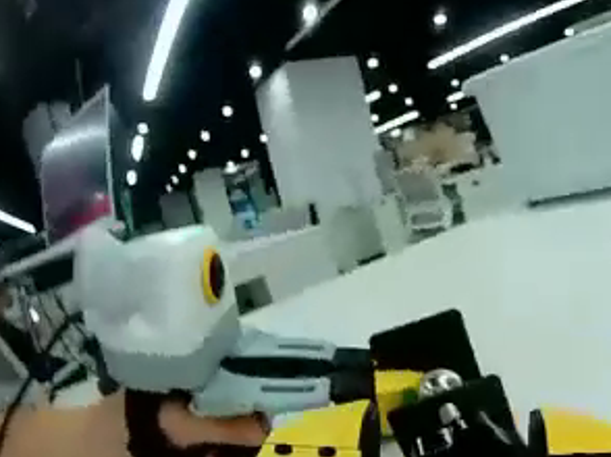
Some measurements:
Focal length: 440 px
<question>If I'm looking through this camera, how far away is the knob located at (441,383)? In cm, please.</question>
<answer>Approx. 17.9 centimeters</answer>
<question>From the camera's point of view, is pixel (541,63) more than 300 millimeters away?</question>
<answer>Yes</answer>
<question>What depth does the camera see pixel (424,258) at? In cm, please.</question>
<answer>Approx. 64.1 centimeters</answer>
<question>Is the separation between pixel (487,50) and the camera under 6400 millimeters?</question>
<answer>Yes</answer>
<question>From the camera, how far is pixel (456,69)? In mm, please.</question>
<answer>Approx. 4538 millimeters</answer>
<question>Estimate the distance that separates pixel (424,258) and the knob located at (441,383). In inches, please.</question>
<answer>Approx. 18.8 inches</answer>
